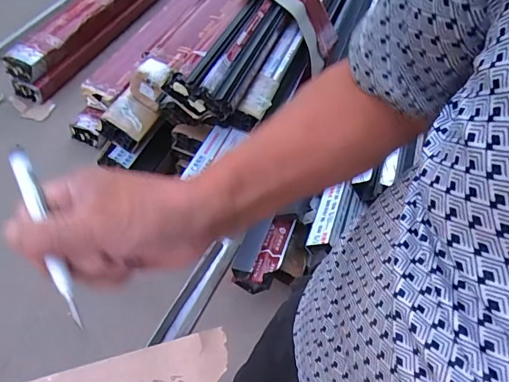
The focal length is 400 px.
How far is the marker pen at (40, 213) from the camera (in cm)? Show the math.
Opposite edges: (17, 147), (81, 328)
Real span across the line of sight ≈ 12.2 cm
Apparent span = √((81 - 17)² + (328 - 147)²) = 192 px
Depth = focal length × real span / apparent span = 400 × 12.2 / 192 = 25.4 cm
